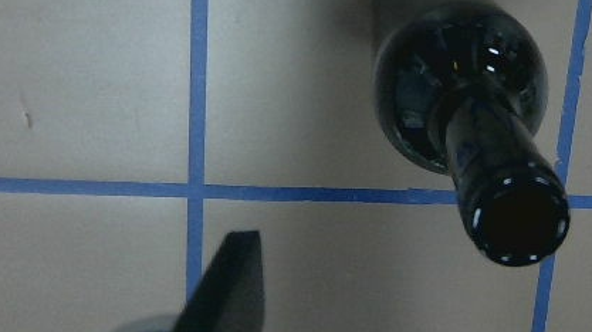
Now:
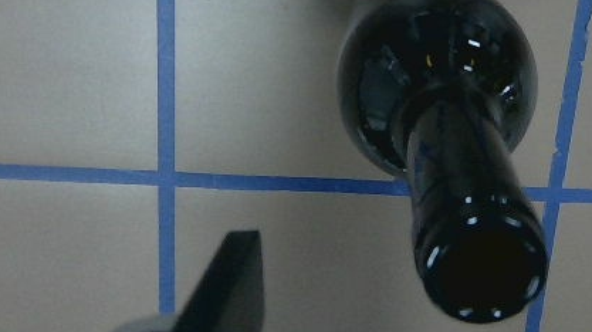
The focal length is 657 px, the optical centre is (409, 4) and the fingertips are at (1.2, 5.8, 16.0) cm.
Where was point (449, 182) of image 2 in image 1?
[485, 157]
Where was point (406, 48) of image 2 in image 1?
[435, 57]
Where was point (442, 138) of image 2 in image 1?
[475, 125]
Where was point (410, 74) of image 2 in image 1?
[441, 78]
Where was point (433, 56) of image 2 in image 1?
[459, 62]
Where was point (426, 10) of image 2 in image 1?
[450, 24]
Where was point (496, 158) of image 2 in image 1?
[522, 137]
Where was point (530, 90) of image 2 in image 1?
[542, 92]
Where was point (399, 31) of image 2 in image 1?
[428, 42]
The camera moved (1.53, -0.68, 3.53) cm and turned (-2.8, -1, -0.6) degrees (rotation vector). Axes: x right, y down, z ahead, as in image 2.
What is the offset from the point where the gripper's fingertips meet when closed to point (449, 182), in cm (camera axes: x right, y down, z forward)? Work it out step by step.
Same point in image 1: (485, 157)
Lens distortion: small
With the camera's turn undone = (485, 157) rotated by (2.8, 1, 0.6) degrees = (494, 125)
Shift in y = 125 - 182 = -57 px
Pixels from centre = 125 - 4 = 121 px
Depth = (focal length * move down - pixels from centre * move ahead) / shift = (657 * (-0.68) - 121 * 3.53) / (-57) = (-446.76 - 427.13) / (-57) = -873.89 / (-57) = 15.3 cm
Right of the camera = (x - centre x) * depth / focal length = (449 - 409) * 15.3 / 657 = 0.9 cm
Down from the camera = (y - centre y) * depth / focal length = (182 - 4) * 15.3 / 657 = 4.1 cm
From the fingertips = (right, down, depth) - fingertips = (0.9, 4.1, 15.3) - (1.2, 5.8, 16.0) = (-0.3, -1.7, -0.7) cm
Would closing now pinch that exact spot? maybe
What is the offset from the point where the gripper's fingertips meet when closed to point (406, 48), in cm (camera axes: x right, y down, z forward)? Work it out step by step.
Same point in image 1: (435, 57)
Lens distortion: small
With the camera's turn undone = (435, 57) rotated by (2.8, 1, 0.6) degrees = (446, 25)
Shift in x = 446 - 406 = 40 px
Pixels from centre = 446 - 409 = 37 px
Depth = (focal length * move right - pixels from centre * move ahead) / shift = (657 * 1.53 - 37 * 3.53) / 40 = (1005.21 - 130.61) / 40 = 874.6 / 40 = 21.9 cm
Right of the camera = (x - centre x) * depth / focal length = (406 - 409) * 21.9 / 657 = -0.1 cm
Down from the camera = (y - centre y) * depth / focal length = (48 - 4) * 21.9 / 657 = 1.5 cm
From the fingertips = (right, down, depth) - fingertips = (-0.1, 1.5, 21.9) - (1.2, 5.8, 16.0) = (-1.3, -4.3, 5.9) cm
Would closing now pinch that exact spot? no
